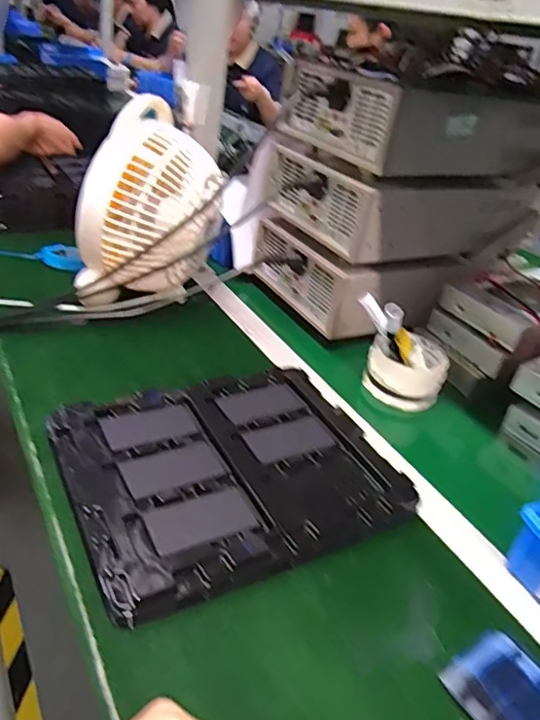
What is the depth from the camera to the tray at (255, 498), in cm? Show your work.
Edges: (98, 587), (409, 478)
Real size parallel to the image plane ≈ 29.5 cm
Size in pixels = √((409 - 98)² + (587 - 478)²) = 330 px
Focal length ≈ 550 px
Distance from the camera = focal length × real size / size in pixels = 550 × 29.5 / 330 = 49.2 cm
